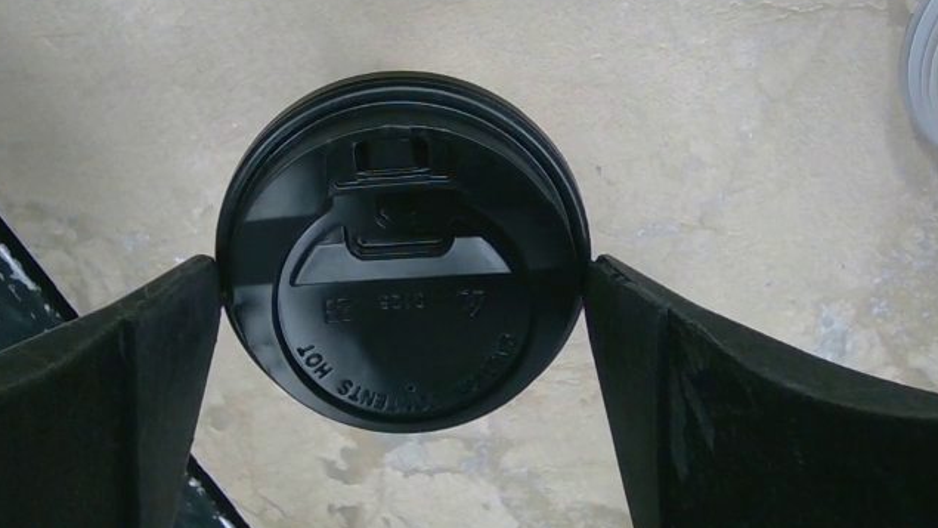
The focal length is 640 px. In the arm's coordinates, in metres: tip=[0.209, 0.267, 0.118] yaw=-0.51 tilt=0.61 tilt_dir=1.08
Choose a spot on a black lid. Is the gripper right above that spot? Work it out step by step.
Black lid: at (404, 228)
Where the gripper would land: (402, 266)
Offset right in the picture ~ 0.001 m
Offset up in the picture ~ 0.011 m
Picture right, in the arm's axes = (cos(yaw), sin(yaw)) = (cos(-0.51), sin(-0.51)) = (0.873, -0.488)
Picture up, in the arm's axes = (-sin(yaw), cos(yaw)) = (0.488, 0.873)
Move = offset right * picture right + offset up * picture up = 0.001 * (0.873, -0.488) + 0.011 * (0.488, 0.873) = (0.006, 0.009) m
Target = tip + move = (0.209, 0.267) + (0.006, 0.009) = (0.215, 0.276) m
Length of the move = sqrt(0.006**2 + 0.009**2) = 0.011 m
Lined up (within 0.02 m)? 0.011 < 0.02, so yes
